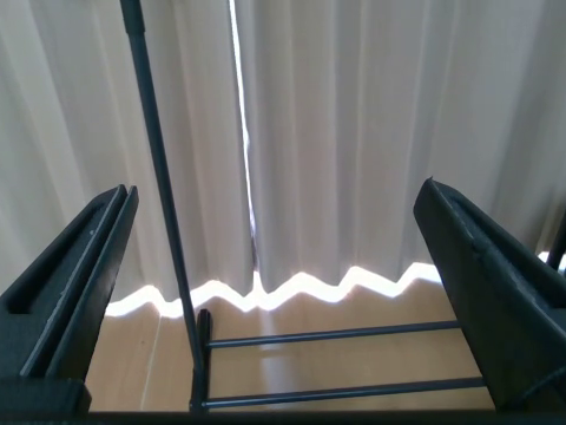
1. distance camera the spot at pixel (x=298, y=106)
Don't use digits.
eight hundred seventy millimetres
2. Which one's nearer, the spot at pixel (x=525, y=79) or the spot at pixel (x=196, y=278)?
the spot at pixel (x=525, y=79)
3. What is the depth separation between the spot at pixel (x=438, y=358) and the spot at pixel (x=293, y=276), the farther of the two? Don't use digits.
one hundred ninety-three millimetres
